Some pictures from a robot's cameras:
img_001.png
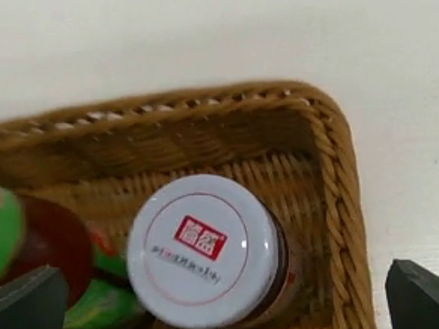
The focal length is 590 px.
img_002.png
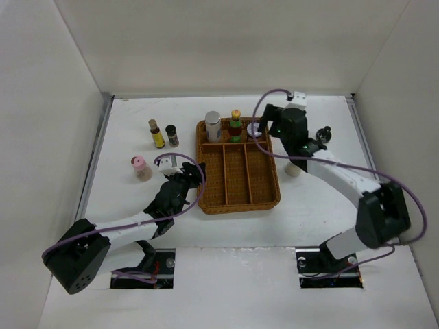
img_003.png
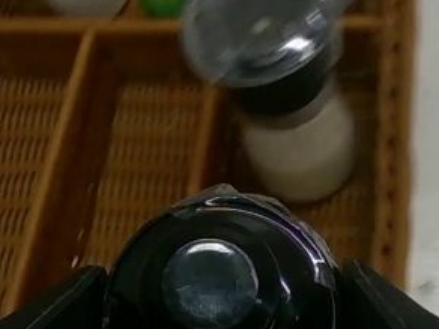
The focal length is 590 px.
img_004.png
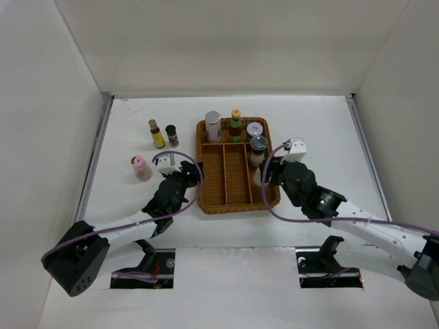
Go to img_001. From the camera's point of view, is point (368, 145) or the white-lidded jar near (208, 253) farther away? Point (368, 145)
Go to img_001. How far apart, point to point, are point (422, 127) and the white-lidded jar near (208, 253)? 16.6 cm
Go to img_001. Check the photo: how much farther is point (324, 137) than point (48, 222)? 4.1 cm
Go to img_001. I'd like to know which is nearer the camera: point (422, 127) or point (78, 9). Point (422, 127)
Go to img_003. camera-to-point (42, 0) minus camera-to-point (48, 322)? 34.3 cm
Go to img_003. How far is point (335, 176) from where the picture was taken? 31.5 cm
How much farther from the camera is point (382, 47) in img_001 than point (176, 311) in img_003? 23.1 cm
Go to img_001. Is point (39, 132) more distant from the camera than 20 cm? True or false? True
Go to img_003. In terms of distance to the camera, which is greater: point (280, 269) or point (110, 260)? Point (110, 260)
